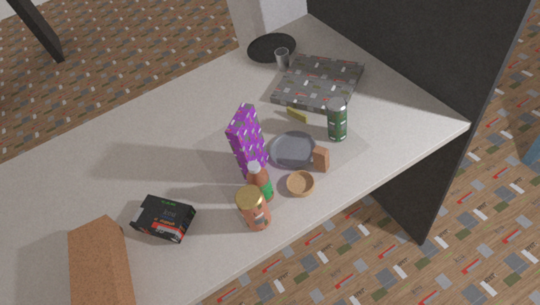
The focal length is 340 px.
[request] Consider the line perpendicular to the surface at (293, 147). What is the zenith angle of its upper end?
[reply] 0°
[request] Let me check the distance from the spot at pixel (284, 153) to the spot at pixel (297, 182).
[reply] 11.0 centimetres
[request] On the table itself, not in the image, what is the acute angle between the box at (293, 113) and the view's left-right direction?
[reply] 41°
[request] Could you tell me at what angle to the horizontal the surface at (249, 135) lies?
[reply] 90°
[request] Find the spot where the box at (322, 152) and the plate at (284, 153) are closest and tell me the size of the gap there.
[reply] 1.5 centimetres
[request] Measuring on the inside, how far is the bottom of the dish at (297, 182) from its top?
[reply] 1.5 centimetres
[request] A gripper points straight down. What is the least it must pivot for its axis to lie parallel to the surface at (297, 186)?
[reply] 90°
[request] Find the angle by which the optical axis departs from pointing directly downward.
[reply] 39°
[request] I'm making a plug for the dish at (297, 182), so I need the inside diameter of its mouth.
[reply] 6.9 centimetres
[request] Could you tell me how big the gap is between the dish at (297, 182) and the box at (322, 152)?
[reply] 2.7 centimetres
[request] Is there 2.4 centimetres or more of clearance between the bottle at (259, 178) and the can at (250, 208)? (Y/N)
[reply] N
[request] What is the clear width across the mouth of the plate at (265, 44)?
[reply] 18.5 centimetres
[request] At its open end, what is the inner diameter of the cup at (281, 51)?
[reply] 4.5 centimetres
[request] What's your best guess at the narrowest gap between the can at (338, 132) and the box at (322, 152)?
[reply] 8.0 centimetres
